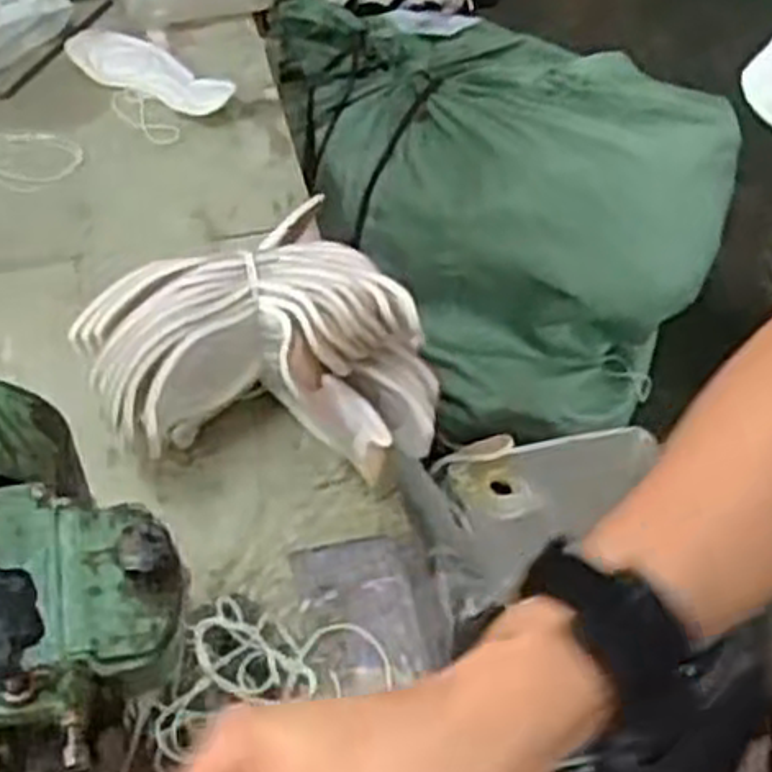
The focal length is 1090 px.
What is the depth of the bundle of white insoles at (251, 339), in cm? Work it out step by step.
Endpoints: (114, 432), (417, 308)
Physical span ≈ 22.3 cm
Span in pixels = √((417 - 114)² + (432 - 308)²) = 327 px
Distance from the camera = focal length × physical span / span in pixels = 1090 × 22.3 / 327 = 74.3 cm
